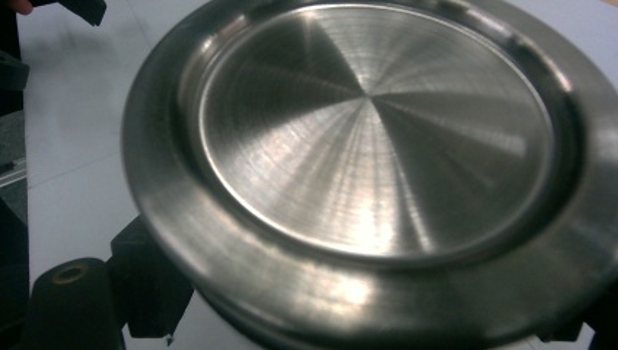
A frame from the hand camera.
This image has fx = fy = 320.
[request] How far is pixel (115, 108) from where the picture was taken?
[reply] about 243 mm
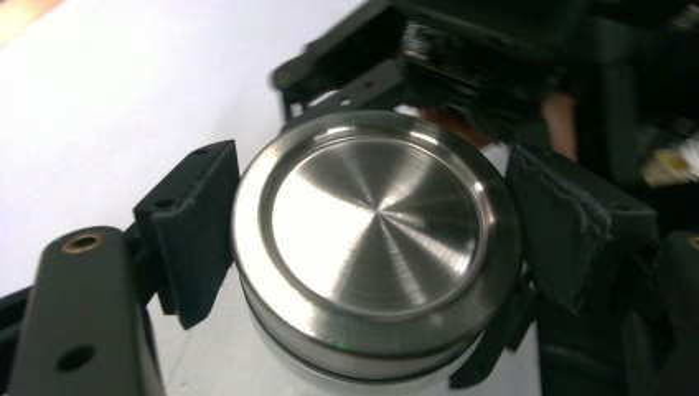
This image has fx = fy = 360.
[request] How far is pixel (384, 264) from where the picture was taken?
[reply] about 79 mm
